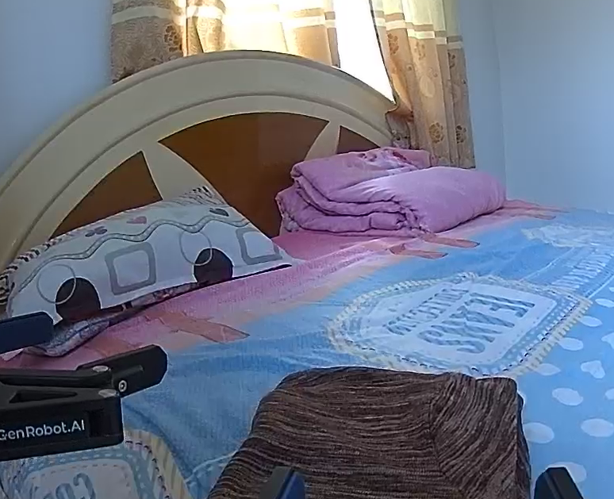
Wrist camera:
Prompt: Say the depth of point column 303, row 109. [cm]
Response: about 146.3 cm

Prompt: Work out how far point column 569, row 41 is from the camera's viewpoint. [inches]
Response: about 81.2 in

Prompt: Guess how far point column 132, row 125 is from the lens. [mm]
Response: about 1127 mm

